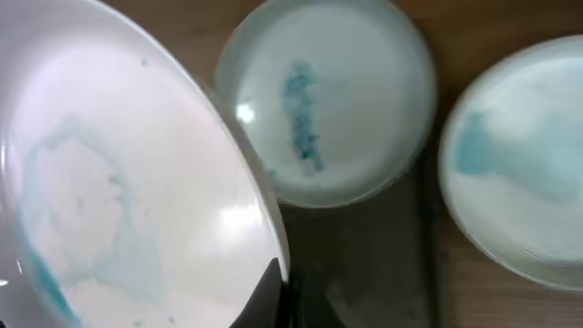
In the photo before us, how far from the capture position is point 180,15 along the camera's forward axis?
328mm

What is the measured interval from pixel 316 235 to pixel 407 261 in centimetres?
8.3

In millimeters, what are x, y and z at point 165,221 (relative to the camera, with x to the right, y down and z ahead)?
(-47, 22, 112)

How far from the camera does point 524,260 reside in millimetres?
229

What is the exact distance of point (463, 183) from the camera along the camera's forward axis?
23.8 cm

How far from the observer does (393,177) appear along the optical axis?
0.263 m

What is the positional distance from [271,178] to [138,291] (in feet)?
0.583

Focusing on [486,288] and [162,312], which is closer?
[162,312]

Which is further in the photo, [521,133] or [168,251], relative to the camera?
[521,133]

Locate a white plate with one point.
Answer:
[117, 182]

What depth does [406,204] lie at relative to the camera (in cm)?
26.1

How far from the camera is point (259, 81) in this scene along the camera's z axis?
29.9 centimetres

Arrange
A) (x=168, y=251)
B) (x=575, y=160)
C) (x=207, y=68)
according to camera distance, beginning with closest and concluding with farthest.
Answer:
(x=168, y=251) → (x=575, y=160) → (x=207, y=68)

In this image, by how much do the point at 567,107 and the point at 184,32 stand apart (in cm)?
36.2

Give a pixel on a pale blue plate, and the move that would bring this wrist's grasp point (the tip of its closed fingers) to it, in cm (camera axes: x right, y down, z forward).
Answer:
[332,101], offset (4.1, -9.3, 18.4)

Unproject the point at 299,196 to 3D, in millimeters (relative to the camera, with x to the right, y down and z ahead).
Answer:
(10, 32, 285)

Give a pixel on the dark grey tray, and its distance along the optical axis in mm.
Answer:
(364, 264), 269 mm

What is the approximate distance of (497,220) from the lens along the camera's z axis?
0.776 feet

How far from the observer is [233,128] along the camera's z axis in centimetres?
8.8

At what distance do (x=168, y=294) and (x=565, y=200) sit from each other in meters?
0.285
